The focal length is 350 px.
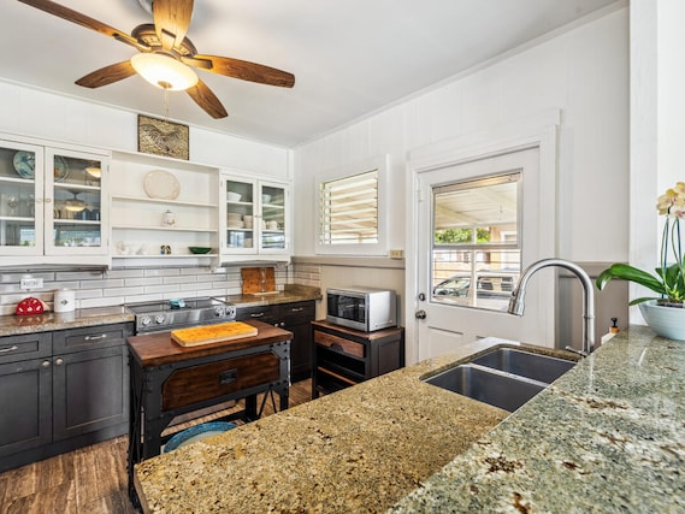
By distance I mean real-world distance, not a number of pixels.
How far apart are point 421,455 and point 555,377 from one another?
1125 millimetres

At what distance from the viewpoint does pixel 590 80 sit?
183 centimetres

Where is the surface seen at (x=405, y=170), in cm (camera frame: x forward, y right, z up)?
(282, 52, 71)

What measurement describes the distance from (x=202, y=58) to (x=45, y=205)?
1759mm

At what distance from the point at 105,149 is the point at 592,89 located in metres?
3.40

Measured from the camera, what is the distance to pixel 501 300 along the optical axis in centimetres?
220

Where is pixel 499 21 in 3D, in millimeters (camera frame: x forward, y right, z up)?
(1853, 853, 1283)

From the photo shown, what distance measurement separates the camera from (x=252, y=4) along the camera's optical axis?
1765mm

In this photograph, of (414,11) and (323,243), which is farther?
(323,243)

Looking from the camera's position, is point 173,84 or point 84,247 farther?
point 84,247

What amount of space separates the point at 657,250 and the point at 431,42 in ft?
5.32

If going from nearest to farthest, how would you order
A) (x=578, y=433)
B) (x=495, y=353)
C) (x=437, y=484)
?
(x=437, y=484) < (x=578, y=433) < (x=495, y=353)

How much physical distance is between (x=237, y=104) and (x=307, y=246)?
1595mm

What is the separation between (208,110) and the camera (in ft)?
7.73

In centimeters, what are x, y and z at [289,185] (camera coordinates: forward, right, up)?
(394, -59, 81)

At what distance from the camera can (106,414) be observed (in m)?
2.55

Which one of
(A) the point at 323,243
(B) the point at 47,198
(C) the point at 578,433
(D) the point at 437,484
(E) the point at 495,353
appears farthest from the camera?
(A) the point at 323,243

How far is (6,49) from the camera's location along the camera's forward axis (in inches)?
87.4

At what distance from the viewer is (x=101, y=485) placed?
2.10m

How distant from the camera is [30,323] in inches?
93.3

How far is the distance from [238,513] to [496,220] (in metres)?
2.12

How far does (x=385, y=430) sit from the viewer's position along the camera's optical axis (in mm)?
858

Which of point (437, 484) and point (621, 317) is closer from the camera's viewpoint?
point (437, 484)
